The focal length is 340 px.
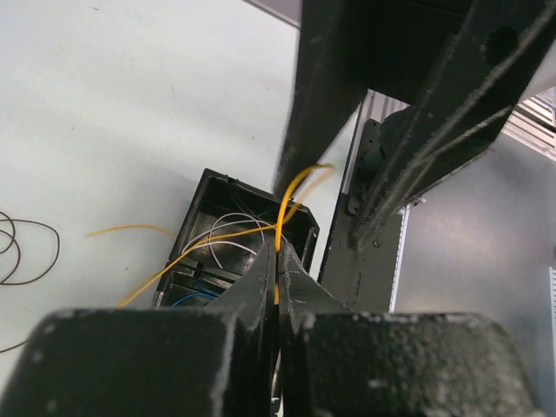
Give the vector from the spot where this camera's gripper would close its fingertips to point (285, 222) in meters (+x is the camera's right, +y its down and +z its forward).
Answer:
(0.008, -0.001, 0.335)

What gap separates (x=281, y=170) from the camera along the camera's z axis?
14.2 centimetres

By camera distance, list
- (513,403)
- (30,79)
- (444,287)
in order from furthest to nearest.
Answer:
(444,287) > (30,79) > (513,403)

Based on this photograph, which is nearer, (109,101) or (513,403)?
(513,403)

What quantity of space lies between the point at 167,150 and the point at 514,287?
65.0 cm

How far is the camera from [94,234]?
16.54 inches

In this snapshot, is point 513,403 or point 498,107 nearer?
point 513,403

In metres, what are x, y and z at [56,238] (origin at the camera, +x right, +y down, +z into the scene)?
(-0.270, 0.033, 0.405)

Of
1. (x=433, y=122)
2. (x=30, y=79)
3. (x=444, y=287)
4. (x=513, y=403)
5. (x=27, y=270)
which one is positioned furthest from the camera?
(x=444, y=287)

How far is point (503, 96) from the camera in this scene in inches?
4.31

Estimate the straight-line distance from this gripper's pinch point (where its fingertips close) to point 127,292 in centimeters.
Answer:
33.1

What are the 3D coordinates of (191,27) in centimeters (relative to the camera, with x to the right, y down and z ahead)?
(-15.3, -31.5, 57.8)

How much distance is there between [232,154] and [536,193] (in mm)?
664

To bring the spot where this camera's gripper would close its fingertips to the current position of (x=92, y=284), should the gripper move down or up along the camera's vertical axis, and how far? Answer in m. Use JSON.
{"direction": "down", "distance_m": 0.070}

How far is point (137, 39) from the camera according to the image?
0.535 metres

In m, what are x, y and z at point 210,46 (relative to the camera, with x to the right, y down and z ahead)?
(-0.120, -0.282, 0.577)

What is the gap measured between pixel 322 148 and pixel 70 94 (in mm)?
462

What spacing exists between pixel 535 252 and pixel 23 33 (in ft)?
3.118

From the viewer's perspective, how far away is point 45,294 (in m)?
0.383

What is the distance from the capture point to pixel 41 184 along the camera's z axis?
41.9 cm

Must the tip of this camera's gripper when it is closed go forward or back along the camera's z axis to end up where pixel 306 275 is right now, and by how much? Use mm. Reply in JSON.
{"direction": "back", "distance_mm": 44}

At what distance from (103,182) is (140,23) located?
28.4 centimetres

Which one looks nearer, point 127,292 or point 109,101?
point 127,292

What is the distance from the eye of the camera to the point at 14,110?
438 millimetres

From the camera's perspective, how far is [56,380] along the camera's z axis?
0.031m

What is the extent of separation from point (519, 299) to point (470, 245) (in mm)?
134

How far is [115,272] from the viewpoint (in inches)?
16.32
